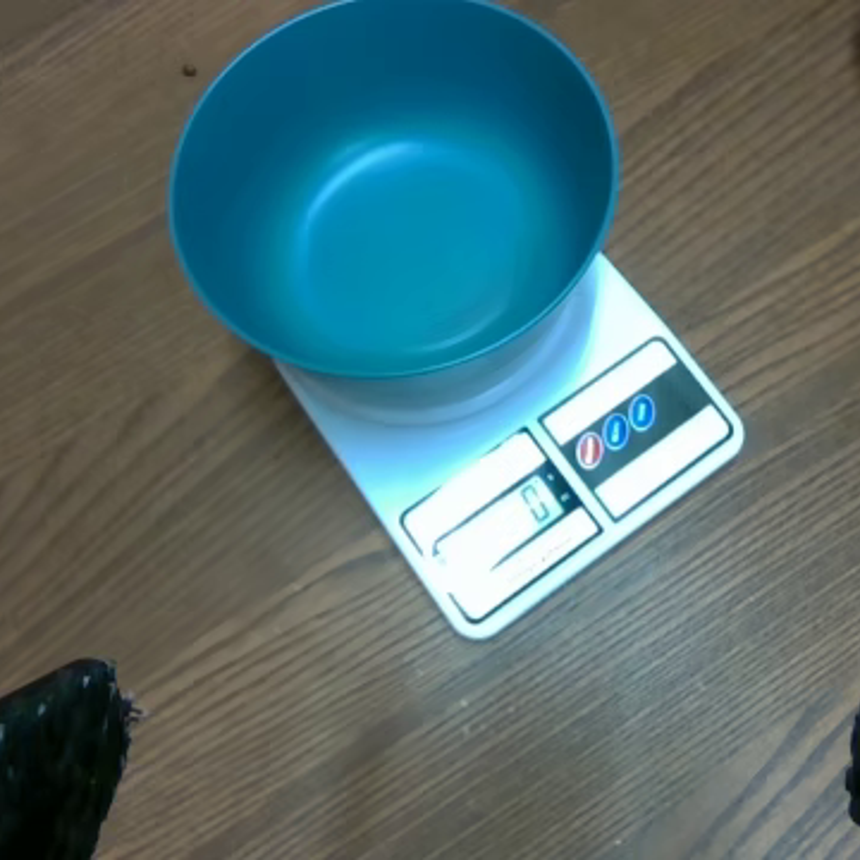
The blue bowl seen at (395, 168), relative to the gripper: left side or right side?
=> Left.
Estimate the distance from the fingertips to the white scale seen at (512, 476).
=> 23.6 centimeters.
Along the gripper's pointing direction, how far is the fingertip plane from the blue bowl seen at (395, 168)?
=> 30.2 centimeters.
